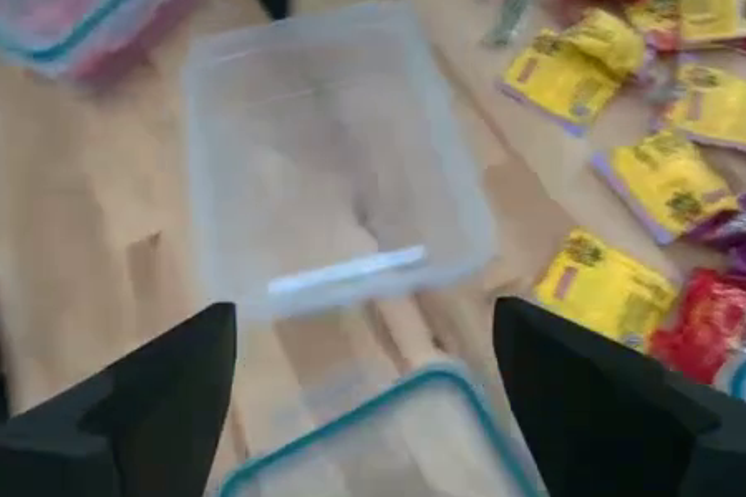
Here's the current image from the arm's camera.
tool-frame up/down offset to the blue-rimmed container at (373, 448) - Down: 18cm
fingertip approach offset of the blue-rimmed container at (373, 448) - 16cm
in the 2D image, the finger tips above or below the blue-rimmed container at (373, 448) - Above
